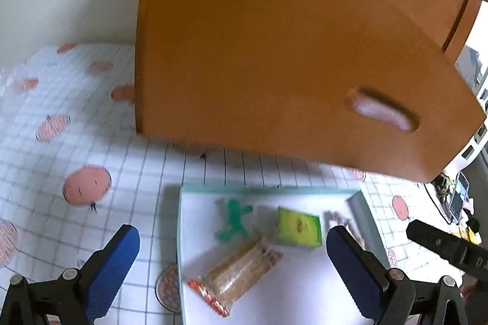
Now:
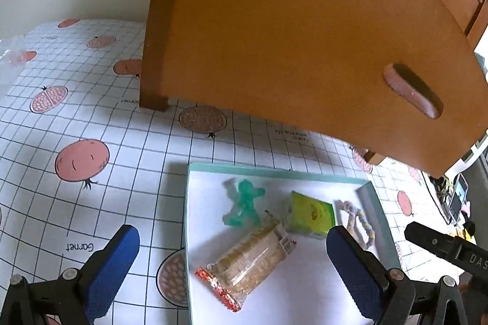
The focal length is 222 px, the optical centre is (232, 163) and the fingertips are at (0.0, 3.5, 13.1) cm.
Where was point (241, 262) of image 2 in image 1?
[227, 273]
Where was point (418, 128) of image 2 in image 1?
[395, 142]
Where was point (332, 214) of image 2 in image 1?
[318, 226]
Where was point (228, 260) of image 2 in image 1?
[216, 271]
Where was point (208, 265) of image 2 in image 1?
[199, 276]
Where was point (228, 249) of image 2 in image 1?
[217, 262]
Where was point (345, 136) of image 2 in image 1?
[317, 158]
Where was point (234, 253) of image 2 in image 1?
[222, 265]
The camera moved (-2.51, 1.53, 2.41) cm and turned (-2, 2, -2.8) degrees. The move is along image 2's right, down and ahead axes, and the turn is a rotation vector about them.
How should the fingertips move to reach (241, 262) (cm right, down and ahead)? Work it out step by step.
Same point in image 1: (227, 273)
Lens distortion: significant, but it mostly cancels in the depth
Corrected for the turn = (227, 273) rotated by (2, -2, 2.8) degrees = (214, 263)
Disparity in x = 214 − 241 = -27 px
Pixels from centre = 214 − 232 = -18 px
Depth = (focal length × move right − pixels from centre × move ahead) / disparity = (222 × (-2.51) − (-18) × 2.41) / (-27) = (-557.22 − (-43.38)) / (-27) = -513.84 / (-27) = 19.0 cm
Right of the camera ≈ 0.8 cm
Down from the camera ≈ 9.2 cm
From the fingertips = (right, down, depth) − fingertips = (0.8, 9.2, 19.0) − (0.0, 3.5, 13.1) = (0.8, 5.7, 5.9) cm
Between the fingers? no
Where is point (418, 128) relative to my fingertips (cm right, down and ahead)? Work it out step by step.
Same point in image 1: (395, 142)
Lens distortion: too large to triangulate
Estimated depth ≈ 15.7 cm
Right of the camera ≈ 18.1 cm
Down from the camera ≈ -3.4 cm
From the fingertips = (right, down, depth) − fingertips = (18.1, -3.4, 15.7) − (0.0, 3.5, 13.1) = (18.1, -6.9, 2.6) cm
Between the fingers? no
